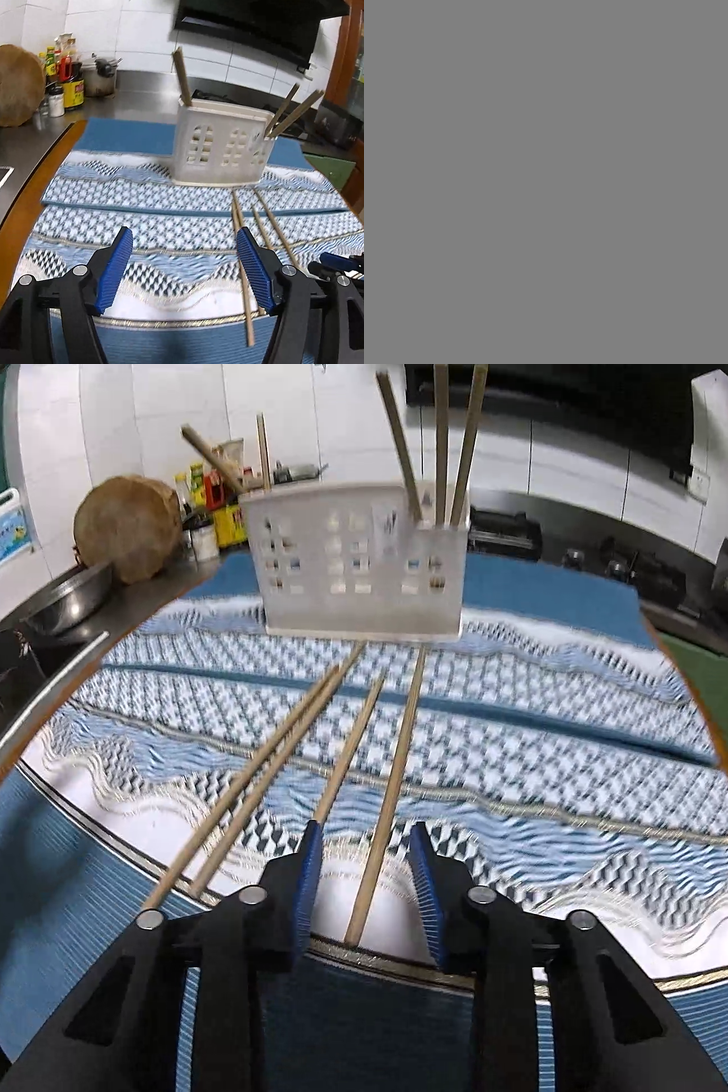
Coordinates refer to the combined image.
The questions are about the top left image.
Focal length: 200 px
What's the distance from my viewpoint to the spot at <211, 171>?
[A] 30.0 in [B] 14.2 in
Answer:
B
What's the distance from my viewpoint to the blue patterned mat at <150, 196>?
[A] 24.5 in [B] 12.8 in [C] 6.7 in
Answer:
B
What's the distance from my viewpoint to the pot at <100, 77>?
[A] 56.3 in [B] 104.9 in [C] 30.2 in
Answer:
C
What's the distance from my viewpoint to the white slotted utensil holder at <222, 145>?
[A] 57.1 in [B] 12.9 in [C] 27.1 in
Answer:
B
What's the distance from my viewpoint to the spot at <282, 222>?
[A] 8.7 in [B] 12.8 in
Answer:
B
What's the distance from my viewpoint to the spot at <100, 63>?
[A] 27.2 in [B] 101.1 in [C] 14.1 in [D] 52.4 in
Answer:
A
